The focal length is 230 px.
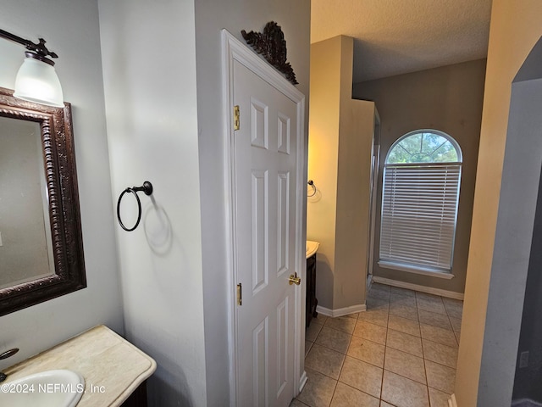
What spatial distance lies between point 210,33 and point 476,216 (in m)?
1.76

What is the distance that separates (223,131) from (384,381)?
2.21 m

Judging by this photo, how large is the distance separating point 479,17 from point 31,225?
346 cm

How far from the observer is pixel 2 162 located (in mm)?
807

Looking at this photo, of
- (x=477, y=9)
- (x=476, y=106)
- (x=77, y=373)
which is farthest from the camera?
(x=476, y=106)

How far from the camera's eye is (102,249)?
1.09m

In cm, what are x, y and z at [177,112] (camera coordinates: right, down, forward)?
(-33, -32, 80)

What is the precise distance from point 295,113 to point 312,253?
1352 mm

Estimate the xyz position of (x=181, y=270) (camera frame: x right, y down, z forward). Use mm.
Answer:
(-346, 258, 875)

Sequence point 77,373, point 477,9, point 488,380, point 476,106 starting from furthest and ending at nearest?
point 476,106 > point 477,9 > point 488,380 > point 77,373

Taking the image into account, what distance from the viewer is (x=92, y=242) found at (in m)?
1.05

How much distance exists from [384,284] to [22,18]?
417 cm

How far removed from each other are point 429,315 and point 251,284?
270cm

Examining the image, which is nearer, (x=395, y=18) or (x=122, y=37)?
(x=122, y=37)

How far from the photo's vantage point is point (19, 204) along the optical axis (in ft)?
2.79

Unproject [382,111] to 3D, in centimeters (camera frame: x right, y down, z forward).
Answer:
(159, -132, 323)

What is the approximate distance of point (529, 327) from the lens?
58.7 inches

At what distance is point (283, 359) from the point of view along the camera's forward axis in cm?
144

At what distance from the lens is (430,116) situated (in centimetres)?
296

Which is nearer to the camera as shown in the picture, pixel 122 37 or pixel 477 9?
pixel 122 37

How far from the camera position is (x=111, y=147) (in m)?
1.05

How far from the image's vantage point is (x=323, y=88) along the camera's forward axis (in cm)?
244

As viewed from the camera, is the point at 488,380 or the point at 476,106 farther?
the point at 476,106
